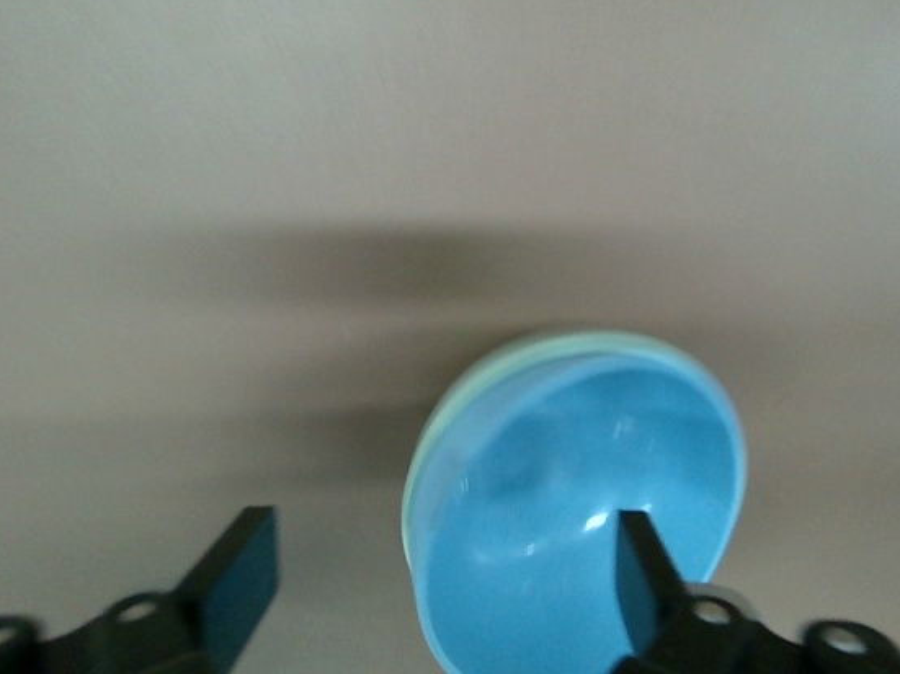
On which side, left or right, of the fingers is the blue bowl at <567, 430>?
right
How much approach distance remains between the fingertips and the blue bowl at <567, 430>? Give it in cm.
about 7.2 centimeters
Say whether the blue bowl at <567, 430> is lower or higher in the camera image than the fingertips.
higher
